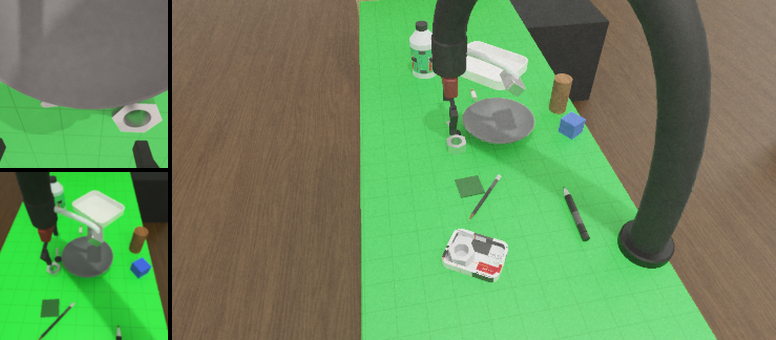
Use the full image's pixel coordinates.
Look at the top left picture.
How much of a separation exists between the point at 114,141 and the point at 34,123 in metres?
0.10

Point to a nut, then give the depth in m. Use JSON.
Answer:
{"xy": [137, 117], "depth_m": 0.160}

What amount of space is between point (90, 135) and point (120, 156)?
62 mm

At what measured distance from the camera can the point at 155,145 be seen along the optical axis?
0.20 meters

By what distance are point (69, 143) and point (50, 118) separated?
0.173 feet

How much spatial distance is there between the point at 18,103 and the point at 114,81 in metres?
0.10

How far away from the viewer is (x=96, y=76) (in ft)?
0.41

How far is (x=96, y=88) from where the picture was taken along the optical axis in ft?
0.41

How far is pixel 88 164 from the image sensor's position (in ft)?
0.80

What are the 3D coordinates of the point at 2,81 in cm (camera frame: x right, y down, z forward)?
(-5.4, -0.2, 11.1)

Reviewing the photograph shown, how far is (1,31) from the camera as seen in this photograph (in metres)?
0.11

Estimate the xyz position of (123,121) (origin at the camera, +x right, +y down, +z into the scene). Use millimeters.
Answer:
(35, 34, 147)

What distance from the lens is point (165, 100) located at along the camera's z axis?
0.15m

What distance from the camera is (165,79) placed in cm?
10.8

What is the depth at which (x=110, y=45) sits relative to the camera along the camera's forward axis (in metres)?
0.12
